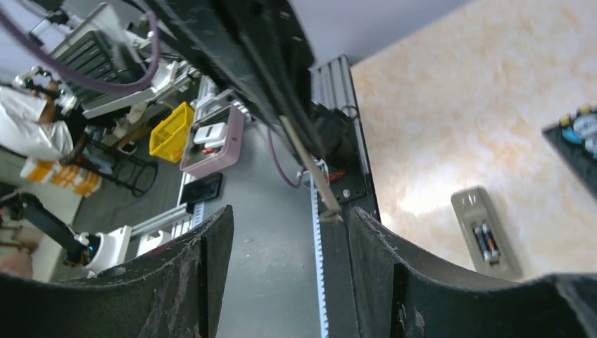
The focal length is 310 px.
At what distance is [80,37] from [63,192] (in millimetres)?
3768

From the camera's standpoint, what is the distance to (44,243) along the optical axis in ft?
11.262

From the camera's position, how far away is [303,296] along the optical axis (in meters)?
0.537

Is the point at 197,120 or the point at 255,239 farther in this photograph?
the point at 197,120

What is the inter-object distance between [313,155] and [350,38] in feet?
2.163

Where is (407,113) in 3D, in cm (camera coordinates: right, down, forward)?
(21.1, -11.2, 59.2)

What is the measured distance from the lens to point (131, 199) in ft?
9.621

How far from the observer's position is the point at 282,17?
0.595 ft

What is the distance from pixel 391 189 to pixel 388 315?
1.559 feet

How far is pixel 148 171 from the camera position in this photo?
2.977 metres

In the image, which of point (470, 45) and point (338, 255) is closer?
point (338, 255)

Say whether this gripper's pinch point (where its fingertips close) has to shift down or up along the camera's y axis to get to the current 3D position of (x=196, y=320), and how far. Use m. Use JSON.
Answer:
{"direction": "down", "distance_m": 0.025}

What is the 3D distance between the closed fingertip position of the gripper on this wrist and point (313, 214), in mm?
462

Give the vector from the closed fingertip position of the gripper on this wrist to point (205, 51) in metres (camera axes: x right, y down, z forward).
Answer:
(-0.046, -0.084, 0.013)

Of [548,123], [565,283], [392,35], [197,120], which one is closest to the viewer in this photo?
[565,283]

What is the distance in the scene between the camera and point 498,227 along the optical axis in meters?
0.405

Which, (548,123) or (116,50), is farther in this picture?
(116,50)

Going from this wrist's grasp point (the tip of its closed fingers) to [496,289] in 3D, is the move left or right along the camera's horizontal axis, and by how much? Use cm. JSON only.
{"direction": "right", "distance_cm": 3.2}

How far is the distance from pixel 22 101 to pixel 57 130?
27.8 centimetres

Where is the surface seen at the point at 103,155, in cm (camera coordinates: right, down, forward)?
(-204.7, -16.5, 315.9)

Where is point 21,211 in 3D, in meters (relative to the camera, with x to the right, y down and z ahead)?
(-0.802, 0.117, 0.870)

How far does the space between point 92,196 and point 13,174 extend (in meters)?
0.783

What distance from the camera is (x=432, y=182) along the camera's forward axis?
19.77 inches

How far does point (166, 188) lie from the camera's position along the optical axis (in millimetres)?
2618

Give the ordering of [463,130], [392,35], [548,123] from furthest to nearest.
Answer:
[392,35], [463,130], [548,123]

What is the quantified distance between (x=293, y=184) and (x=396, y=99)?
0.276m

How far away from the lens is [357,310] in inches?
18.40
